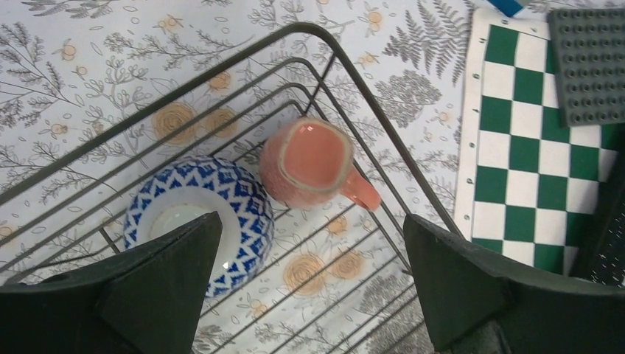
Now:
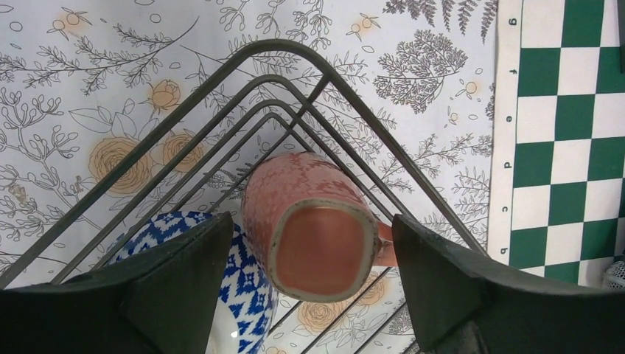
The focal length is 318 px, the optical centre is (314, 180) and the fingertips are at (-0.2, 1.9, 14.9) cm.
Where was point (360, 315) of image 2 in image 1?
[337, 286]
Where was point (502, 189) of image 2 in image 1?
[464, 200]
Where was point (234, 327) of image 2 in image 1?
[235, 250]
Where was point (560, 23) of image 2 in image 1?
[511, 84]
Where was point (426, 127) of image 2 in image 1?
[406, 139]
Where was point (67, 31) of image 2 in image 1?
[166, 28]
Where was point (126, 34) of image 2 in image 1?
[203, 36]
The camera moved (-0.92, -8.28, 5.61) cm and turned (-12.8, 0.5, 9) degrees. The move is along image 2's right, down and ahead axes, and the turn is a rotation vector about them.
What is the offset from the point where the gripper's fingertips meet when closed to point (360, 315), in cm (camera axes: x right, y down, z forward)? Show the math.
In image 1: (337, 286)
Lens distortion: small
Without the rotation = (337, 286) rotated by (12.8, -0.5, -9) degrees = (343, 207)
Parallax in y = 207 - 315 = -108 px
Pixels from centre = 207 - 180 = 27 px
Depth = (focal length · move down - pixels from centre · move ahead) / parallax = (318 · (-8.28) - 27 · 5.61) / (-108) = (-2633.04 - 151.47) / (-108) = -2784.51 / (-108) = 25.8 cm
Right of the camera = (x - centre x) · depth / focal length = (360 - 314) · 25.8 / 318 = 3.7 cm
Down from the camera = (y - centre y) · depth / focal length = (315 - 180) · 25.8 / 318 = 11.0 cm
Offset = (right, down, depth) - fingertips = (3.7, 11.0, 25.8) - (-0.2, 1.9, 14.9) = (3.9, 9.1, 10.9) cm
Between the fingers? no
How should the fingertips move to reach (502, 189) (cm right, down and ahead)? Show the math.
In image 1: (464, 200)
Lens distortion: small
Without the rotation = (464, 200) rotated by (12.8, -0.5, -9) degrees = (459, 105)
Parallax in y = 105 - 189 = -84 px
Pixels from centre = 105 - 180 = -75 px
Depth = (focal length · move down - pixels from centre · move ahead) / parallax = (318 · (-8.28) - (-75) · 5.61) / (-84) = (-2633.04 - (-420.75)) / (-84) = -2212.29 / (-84) = 26.3 cm
Right of the camera ≈ 15.7 cm
Down from the camera ≈ 0.8 cm
Offset = (right, down, depth) - fingertips = (15.7, 0.8, 26.3) - (-0.2, 1.9, 14.9) = (15.9, -1.1, 11.4) cm
Between the fingers? no
